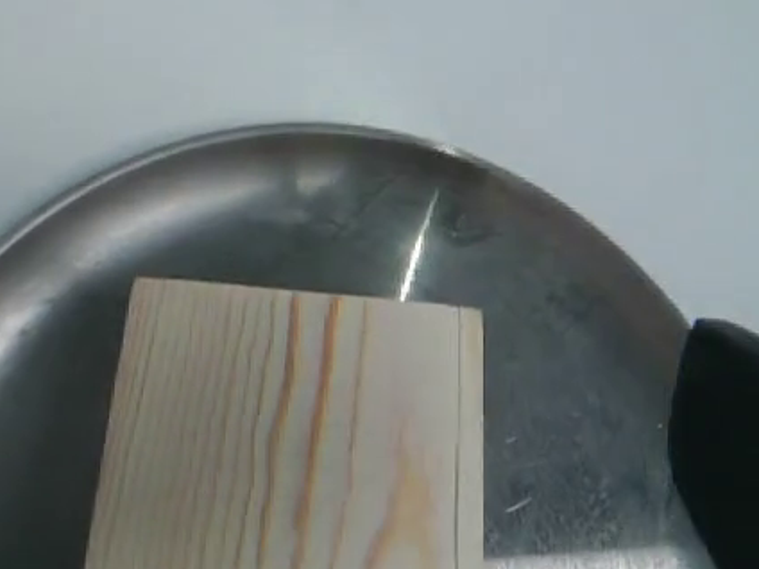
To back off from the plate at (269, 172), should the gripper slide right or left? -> right
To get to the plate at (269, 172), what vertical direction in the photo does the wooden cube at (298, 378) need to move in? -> up
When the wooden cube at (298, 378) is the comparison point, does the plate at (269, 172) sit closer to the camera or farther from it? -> farther
